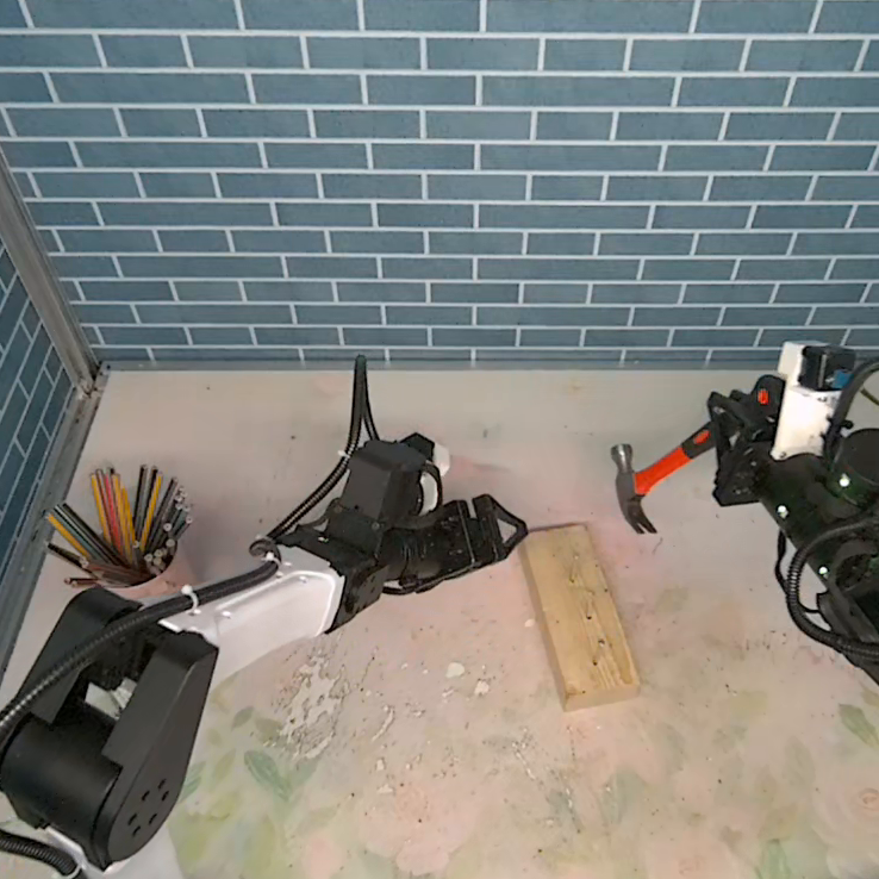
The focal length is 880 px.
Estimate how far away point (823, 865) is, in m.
0.82
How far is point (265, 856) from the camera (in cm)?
82.3
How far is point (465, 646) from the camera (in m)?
0.97
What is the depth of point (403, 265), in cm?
115.0
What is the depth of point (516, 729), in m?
0.90
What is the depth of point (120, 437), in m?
1.18
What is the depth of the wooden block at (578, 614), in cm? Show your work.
Edges: (554, 527), (602, 701)
Actual span ≈ 20.5 cm
Span in the image = √((602 − 554)² + (701 − 527)²) = 180 px
Depth = focal length × actual span ÷ span in the image = 880 × 20.5 ÷ 180 = 100.2 cm
